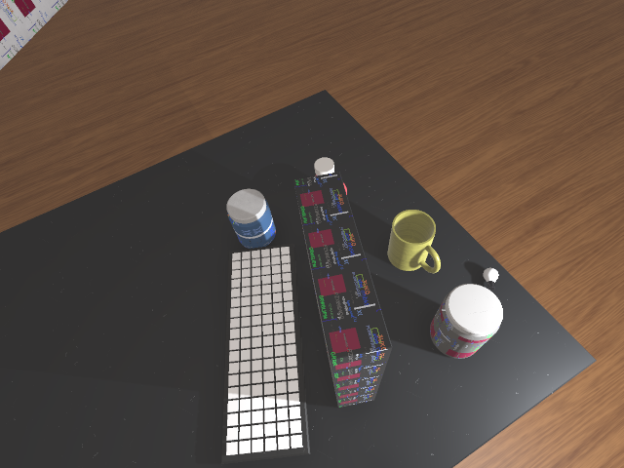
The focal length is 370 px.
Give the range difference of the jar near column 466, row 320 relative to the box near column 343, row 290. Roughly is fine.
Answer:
The jar near column 466, row 320 is 143 mm farther back.
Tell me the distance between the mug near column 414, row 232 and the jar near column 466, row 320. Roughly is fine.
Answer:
roughly 226 mm
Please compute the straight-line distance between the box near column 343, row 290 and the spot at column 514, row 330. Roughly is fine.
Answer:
Just about 407 mm.
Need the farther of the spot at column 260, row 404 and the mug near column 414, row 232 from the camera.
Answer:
The mug near column 414, row 232 lies farther out.
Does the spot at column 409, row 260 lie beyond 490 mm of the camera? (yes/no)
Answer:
yes
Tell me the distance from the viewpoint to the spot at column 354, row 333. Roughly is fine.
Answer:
The camera is 339 mm from the spot at column 354, row 333.
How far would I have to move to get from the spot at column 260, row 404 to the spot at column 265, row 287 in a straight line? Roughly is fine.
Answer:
I'd say 196 mm.
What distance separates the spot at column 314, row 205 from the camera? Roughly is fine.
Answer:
Somewhere near 422 mm.
